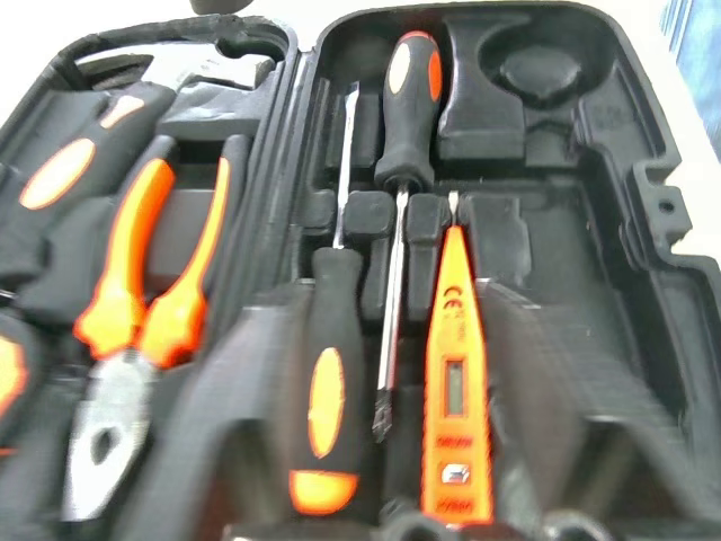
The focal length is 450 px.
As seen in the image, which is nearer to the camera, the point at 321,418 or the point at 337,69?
the point at 321,418

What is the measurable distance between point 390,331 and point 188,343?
0.217ft

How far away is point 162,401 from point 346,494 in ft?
0.21

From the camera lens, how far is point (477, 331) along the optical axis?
0.14 metres

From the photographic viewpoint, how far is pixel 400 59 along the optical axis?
199 millimetres

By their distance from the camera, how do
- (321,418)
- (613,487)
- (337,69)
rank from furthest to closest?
(337,69) > (321,418) > (613,487)

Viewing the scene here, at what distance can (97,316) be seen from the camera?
5.99 inches

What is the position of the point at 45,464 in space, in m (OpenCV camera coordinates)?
(-0.095, 0.058, 0.134)

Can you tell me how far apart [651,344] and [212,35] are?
237 mm

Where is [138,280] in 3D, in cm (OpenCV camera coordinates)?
(-8.2, 0.3, 16.3)

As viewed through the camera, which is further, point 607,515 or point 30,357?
point 30,357

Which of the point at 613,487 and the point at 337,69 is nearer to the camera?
the point at 613,487

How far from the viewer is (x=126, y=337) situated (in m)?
0.15

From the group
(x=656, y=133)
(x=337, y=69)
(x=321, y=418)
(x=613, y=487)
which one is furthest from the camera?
(x=337, y=69)

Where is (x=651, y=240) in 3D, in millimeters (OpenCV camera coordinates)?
(94, -10, 142)

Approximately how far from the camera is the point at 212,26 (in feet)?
0.74

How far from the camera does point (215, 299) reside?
0.487ft

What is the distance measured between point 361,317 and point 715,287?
0.356 ft

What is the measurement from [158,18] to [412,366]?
10.87 inches

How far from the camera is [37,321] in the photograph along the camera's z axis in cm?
15.9

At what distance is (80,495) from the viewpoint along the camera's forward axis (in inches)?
5.06

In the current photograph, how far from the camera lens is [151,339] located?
14.8cm
